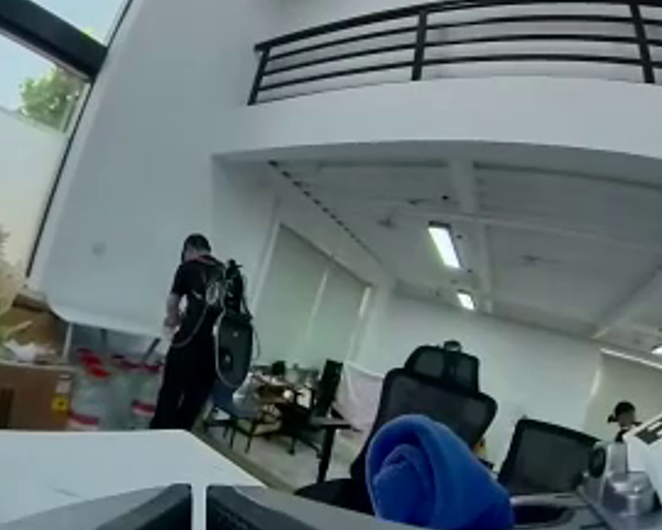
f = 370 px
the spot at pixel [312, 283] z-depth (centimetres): 511
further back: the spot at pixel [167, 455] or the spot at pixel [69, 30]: spot at pixel [69, 30]
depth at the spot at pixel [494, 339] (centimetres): 587
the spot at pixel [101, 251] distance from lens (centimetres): 228
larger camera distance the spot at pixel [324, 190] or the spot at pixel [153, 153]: spot at pixel [324, 190]
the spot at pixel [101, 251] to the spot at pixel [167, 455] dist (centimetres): 220
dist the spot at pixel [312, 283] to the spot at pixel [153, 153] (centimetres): 297
